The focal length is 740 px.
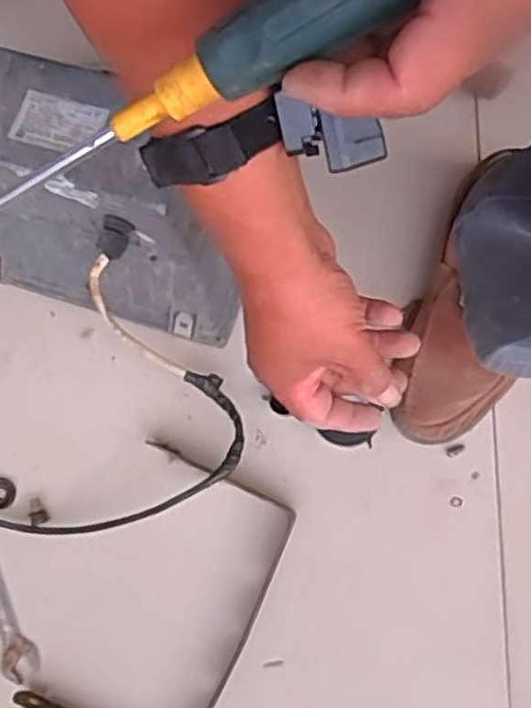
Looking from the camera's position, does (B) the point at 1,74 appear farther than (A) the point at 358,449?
No

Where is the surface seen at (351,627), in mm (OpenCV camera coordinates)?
(72, 218, 591)

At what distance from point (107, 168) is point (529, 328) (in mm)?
311

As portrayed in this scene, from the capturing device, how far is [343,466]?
623 mm

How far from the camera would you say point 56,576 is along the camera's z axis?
0.632 meters

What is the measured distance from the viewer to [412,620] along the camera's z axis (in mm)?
590

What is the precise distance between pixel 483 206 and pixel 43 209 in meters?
0.342

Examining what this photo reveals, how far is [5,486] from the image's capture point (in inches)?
25.57

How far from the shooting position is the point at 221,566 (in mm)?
615

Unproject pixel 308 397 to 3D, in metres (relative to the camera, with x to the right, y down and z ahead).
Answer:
(0.027, 0.025, 0.432)

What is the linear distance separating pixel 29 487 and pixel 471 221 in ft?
1.404

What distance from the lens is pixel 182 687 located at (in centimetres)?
58.9

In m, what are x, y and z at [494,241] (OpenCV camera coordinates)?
(0.165, -0.081, 0.511)

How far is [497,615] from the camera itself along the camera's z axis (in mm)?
584

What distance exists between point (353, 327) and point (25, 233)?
351mm

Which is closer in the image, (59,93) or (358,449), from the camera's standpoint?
(59,93)

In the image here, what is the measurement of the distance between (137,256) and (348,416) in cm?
23.5

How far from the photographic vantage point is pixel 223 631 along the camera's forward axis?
1.958ft

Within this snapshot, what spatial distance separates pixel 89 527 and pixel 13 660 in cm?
11.5

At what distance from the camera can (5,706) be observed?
60.4 cm
